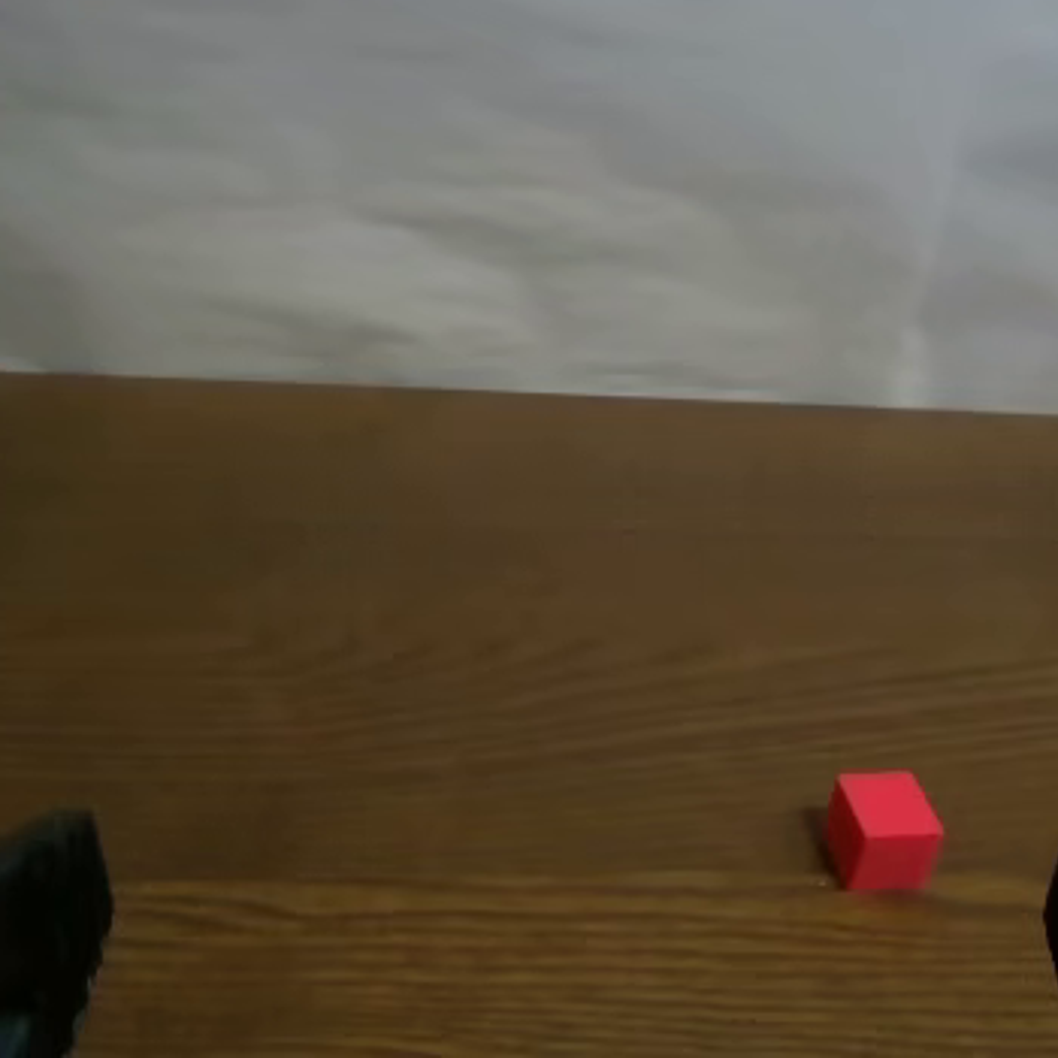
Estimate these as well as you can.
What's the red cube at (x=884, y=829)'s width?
approx. 35 millimetres

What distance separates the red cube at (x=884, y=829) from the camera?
approx. 300 millimetres

